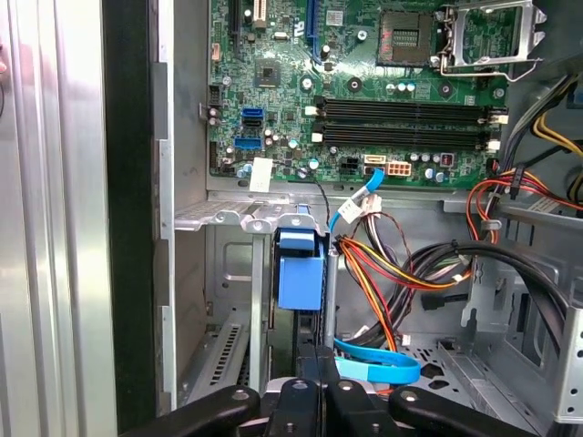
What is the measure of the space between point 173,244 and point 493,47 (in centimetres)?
29.0

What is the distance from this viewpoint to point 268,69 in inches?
11.47

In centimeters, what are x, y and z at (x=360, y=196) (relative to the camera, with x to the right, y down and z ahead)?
(4.9, -1.9, 25.9)

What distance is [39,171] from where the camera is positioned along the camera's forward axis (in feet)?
1.072

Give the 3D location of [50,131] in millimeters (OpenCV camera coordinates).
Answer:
(-217, -83, 321)

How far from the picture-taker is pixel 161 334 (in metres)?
0.169

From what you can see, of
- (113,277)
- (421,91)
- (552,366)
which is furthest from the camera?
(421,91)

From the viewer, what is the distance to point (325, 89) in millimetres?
294

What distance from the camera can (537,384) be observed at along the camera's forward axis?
244 millimetres

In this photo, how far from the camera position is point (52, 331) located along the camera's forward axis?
351mm

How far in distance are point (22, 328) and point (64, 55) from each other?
0.262 m

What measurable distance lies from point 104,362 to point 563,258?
1.309 feet

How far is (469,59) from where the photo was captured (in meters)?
0.286

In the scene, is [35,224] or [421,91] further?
[35,224]

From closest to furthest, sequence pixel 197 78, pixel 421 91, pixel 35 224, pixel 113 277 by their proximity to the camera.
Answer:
pixel 113 277 < pixel 197 78 < pixel 421 91 < pixel 35 224

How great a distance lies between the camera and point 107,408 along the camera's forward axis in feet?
1.193

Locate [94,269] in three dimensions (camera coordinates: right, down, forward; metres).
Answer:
(-0.188, 0.044, 0.341)

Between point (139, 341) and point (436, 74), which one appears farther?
point (436, 74)

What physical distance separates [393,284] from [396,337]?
53 millimetres

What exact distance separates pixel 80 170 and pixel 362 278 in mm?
267

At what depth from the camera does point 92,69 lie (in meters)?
0.313

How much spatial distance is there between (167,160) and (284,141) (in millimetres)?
155
